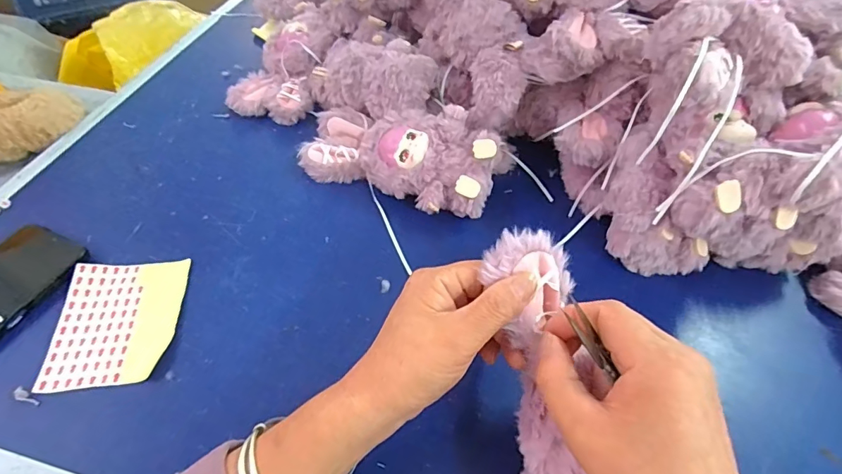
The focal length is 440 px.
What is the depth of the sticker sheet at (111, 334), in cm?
39.4
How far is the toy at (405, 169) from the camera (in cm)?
50.1
